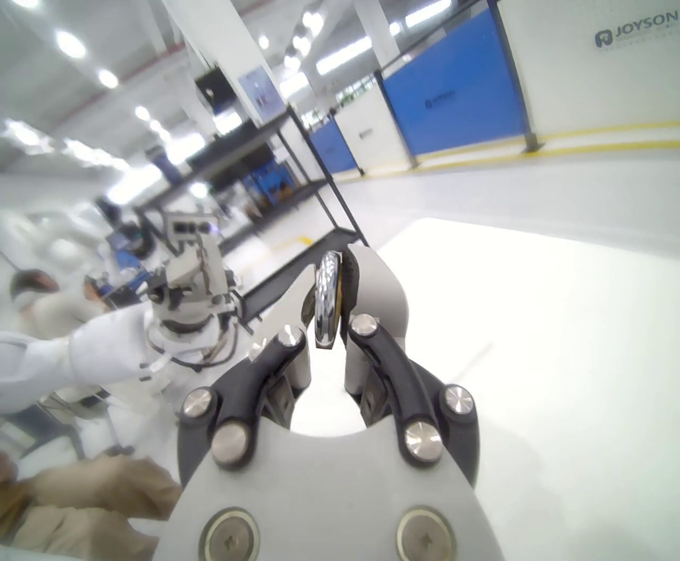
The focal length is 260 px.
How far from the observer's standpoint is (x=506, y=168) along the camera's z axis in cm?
193.1

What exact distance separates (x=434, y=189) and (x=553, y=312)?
229.7cm

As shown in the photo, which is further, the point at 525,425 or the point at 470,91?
the point at 470,91

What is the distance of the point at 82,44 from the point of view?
297.1 cm

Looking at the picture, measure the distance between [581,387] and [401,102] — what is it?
3.085 m

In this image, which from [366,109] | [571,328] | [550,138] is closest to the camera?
[571,328]

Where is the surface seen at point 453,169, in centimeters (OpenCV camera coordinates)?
(111.6, -97.9, 245.1)

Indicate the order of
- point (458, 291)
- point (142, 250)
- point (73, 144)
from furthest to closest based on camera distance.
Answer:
point (73, 144) → point (142, 250) → point (458, 291)

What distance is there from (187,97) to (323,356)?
19.277 feet

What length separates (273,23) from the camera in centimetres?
417.7

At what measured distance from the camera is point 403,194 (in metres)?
2.704

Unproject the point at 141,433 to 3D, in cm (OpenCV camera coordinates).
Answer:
(-131.4, 108.8, 161.1)

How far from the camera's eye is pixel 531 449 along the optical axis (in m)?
0.225

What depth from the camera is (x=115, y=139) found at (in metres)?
4.384

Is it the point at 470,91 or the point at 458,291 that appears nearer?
the point at 458,291

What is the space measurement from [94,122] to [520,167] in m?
6.268

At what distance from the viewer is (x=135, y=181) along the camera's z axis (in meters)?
4.734

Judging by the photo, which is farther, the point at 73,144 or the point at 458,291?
the point at 73,144

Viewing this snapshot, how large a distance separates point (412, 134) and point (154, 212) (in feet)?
8.680

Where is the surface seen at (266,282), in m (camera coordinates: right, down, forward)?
(-0.412, 0.072, 1.473)

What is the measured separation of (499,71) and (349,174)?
2988mm

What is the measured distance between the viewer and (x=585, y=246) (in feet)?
1.161

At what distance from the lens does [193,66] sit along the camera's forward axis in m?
4.202
